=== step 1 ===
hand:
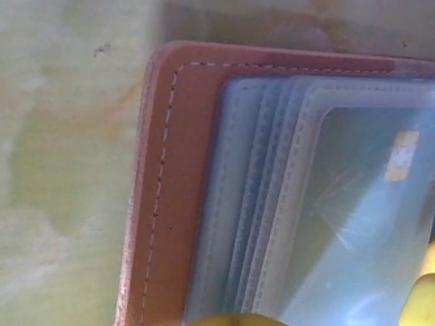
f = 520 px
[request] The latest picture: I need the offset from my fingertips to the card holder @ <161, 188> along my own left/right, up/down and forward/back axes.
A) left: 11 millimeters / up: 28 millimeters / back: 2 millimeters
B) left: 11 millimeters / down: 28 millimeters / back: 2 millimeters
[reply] A) left: 11 millimeters / up: 28 millimeters / back: 2 millimeters
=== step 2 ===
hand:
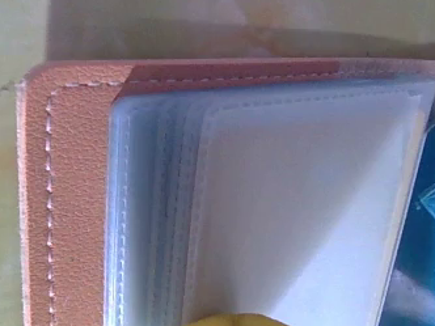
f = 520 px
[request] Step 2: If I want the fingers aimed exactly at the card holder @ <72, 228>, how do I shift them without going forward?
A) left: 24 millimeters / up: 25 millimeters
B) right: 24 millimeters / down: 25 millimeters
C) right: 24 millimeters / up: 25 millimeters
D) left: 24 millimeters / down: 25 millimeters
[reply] A) left: 24 millimeters / up: 25 millimeters
